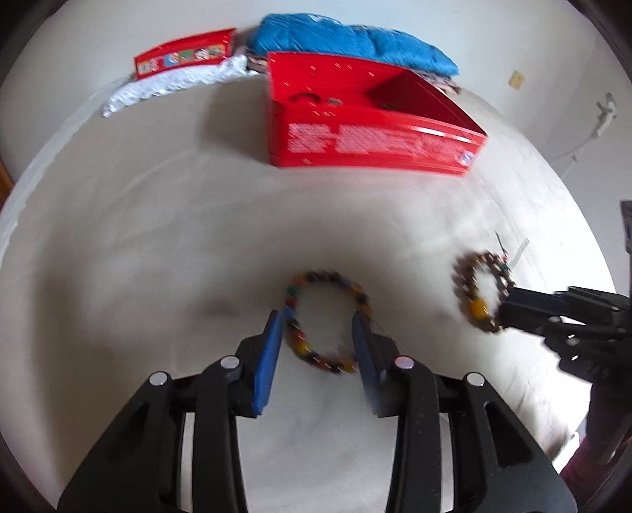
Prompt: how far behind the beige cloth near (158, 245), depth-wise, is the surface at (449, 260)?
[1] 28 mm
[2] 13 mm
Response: [1] 28 mm

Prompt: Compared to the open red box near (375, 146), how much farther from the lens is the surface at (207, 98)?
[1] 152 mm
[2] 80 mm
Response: [2] 80 mm

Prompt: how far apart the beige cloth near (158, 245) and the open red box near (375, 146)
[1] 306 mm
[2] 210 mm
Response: [2] 210 mm

